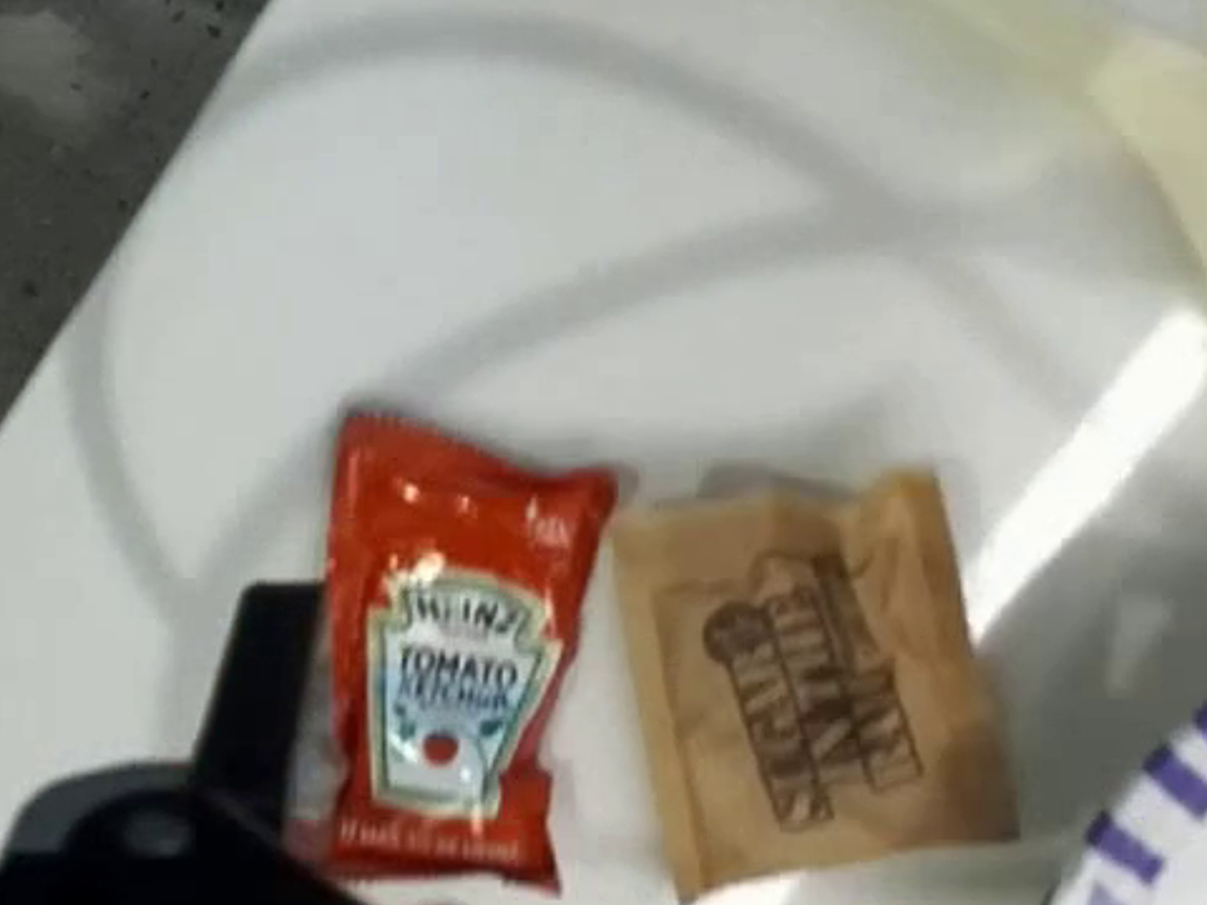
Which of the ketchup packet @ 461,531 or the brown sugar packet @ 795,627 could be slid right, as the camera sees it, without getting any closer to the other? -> the brown sugar packet
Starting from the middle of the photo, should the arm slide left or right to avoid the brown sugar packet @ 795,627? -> left
